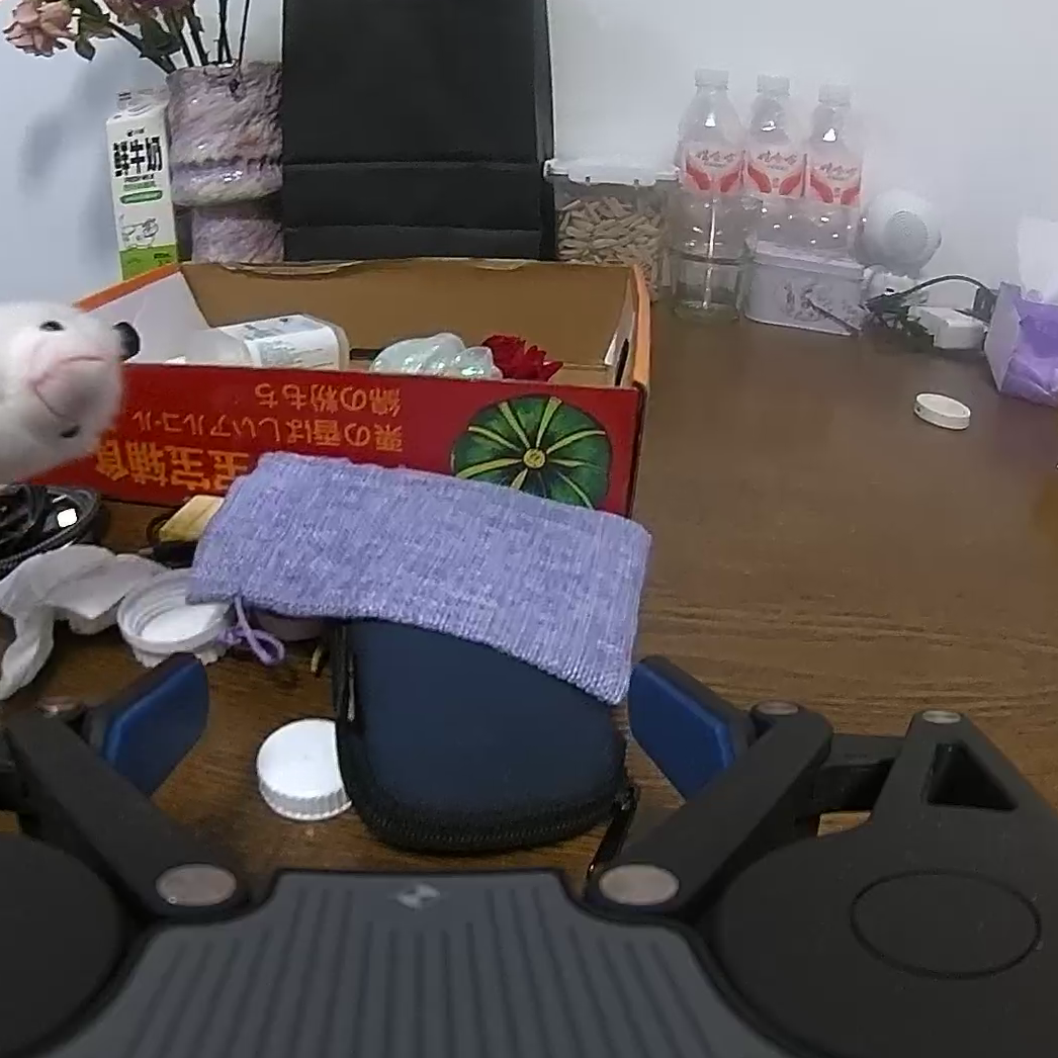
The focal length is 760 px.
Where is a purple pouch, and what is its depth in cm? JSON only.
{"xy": [431, 556], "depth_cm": 22.0}
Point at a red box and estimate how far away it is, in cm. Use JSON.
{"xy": [380, 430], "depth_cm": 28.3}
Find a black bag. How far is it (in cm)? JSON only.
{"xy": [416, 106], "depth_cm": 62.4}
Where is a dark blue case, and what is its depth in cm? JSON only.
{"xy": [481, 759], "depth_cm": 16.6}
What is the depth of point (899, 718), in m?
0.198
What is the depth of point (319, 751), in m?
0.193
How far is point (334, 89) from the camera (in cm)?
63.7
